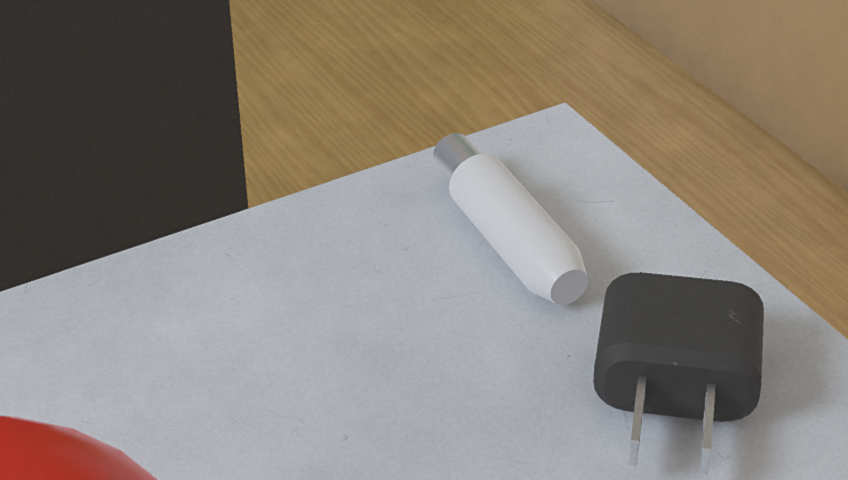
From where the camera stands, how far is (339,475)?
1.044 ft

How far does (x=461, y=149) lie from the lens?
0.382 metres

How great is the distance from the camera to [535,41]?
181.4 centimetres

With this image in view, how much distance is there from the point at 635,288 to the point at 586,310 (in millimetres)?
24

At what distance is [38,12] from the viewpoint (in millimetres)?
603

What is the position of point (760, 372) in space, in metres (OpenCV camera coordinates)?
(0.062, 0.025, 0.320)

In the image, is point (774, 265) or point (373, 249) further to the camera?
point (774, 265)

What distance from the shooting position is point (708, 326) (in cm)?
32.4

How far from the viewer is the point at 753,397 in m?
0.322

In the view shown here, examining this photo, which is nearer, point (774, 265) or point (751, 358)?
point (751, 358)

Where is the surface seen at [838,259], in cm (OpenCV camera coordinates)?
(36.3, 1.7, 151.3)

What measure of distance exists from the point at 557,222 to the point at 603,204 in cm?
1.2

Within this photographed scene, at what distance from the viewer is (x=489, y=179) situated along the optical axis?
370 millimetres

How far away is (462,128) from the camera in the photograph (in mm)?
1685

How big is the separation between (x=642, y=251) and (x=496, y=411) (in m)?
0.059

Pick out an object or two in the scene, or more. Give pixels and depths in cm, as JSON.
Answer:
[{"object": "plug", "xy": [680, 351], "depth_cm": 31.9}]
